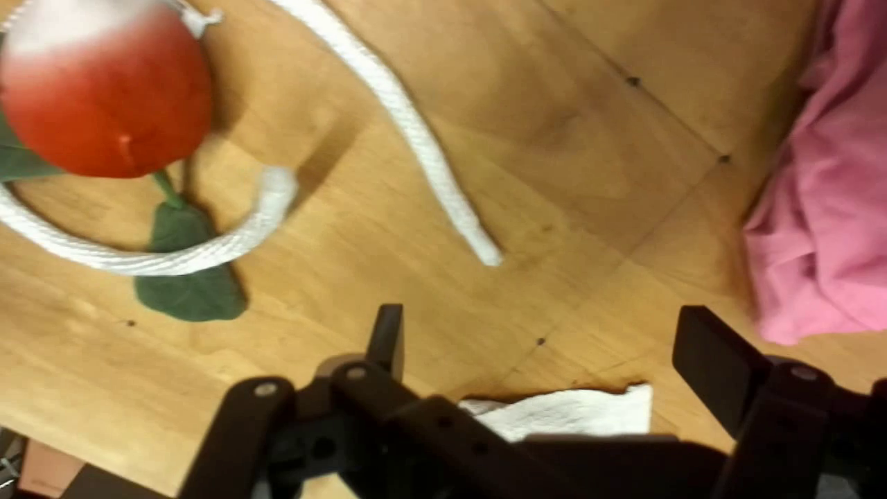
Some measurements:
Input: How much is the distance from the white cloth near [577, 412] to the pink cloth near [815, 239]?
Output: 7.1 inches.
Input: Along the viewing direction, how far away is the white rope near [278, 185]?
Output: 10.3 inches.
